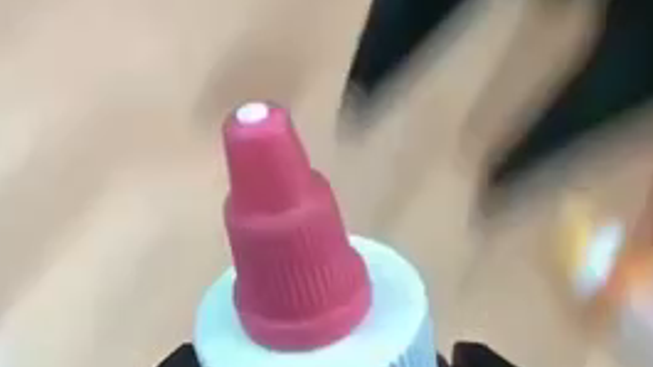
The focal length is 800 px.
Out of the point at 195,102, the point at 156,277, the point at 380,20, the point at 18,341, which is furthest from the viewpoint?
the point at 195,102

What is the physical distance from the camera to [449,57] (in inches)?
22.31

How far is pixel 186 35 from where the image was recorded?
0.481 m

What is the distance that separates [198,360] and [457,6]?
0.205 m

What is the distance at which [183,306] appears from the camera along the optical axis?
0.404 m

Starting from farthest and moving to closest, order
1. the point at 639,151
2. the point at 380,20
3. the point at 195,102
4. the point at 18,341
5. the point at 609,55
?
1. the point at 639,151
2. the point at 195,102
3. the point at 18,341
4. the point at 380,20
5. the point at 609,55

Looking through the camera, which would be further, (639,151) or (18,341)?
(639,151)

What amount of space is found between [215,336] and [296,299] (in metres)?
0.012

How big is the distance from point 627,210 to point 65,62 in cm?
38.8

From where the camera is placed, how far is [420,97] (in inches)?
21.21

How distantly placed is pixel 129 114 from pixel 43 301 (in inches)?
4.71

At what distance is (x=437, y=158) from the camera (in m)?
0.521

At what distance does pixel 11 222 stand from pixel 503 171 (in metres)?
0.263

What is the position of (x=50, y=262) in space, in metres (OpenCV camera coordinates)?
(-0.138, 0.039, 0.385)

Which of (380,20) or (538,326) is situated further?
(538,326)

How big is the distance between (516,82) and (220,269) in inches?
10.83

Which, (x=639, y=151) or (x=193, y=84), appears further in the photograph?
(x=639, y=151)

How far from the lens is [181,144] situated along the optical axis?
44.6cm

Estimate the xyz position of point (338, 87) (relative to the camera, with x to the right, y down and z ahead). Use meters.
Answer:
(0.006, -0.060, 0.512)

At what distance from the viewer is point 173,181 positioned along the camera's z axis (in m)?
0.435

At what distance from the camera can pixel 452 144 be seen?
0.532 m

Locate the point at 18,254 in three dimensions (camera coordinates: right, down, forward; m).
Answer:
(-0.152, 0.035, 0.380)

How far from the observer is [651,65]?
0.207 m
